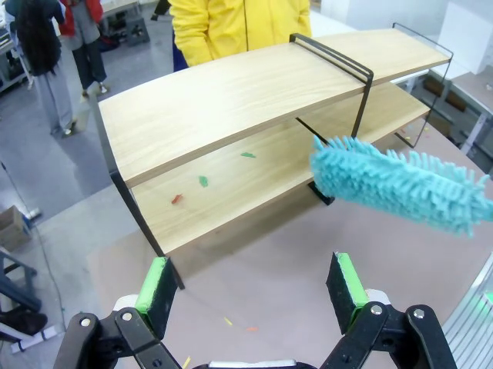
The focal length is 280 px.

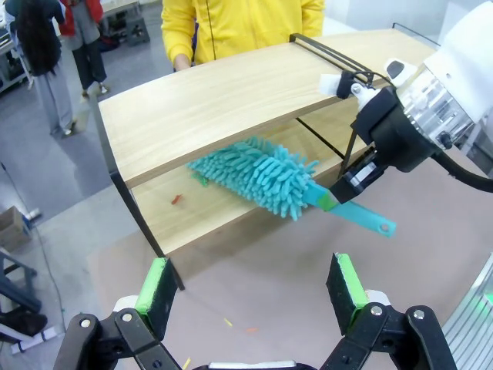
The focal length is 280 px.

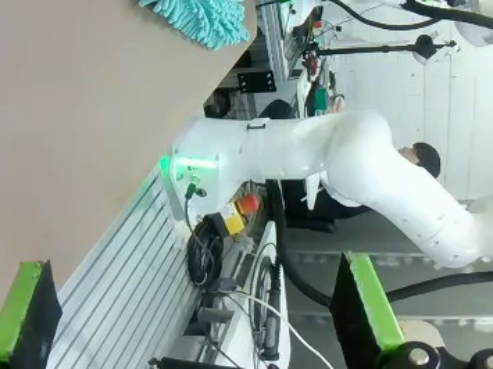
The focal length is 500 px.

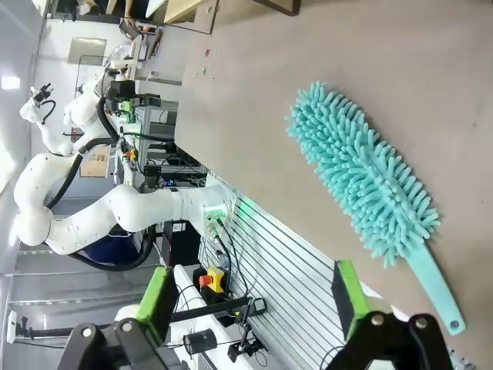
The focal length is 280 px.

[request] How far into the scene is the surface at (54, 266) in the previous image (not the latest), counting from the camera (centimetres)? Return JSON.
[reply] {"estimate_cm": 39.1}
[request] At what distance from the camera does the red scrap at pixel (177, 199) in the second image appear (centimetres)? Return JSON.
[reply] {"estimate_cm": 50.1}
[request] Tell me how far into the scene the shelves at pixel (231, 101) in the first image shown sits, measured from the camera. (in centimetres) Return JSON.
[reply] {"estimate_cm": 37.8}
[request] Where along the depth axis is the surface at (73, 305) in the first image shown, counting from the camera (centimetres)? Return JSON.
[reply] {"estimate_cm": 130.0}
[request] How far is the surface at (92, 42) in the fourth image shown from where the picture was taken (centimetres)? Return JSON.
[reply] {"estimate_cm": 471.9}
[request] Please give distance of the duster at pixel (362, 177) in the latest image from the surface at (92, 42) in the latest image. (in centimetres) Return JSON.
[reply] {"estimate_cm": 639.3}
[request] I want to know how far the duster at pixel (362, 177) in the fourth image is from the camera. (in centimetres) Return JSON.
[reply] {"estimate_cm": 36.1}
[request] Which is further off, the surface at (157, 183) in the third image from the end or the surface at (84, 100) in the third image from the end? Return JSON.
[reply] {"estimate": "surface at (84, 100) in the third image from the end"}
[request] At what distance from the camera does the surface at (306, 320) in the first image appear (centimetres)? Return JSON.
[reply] {"estimate_cm": 50.9}
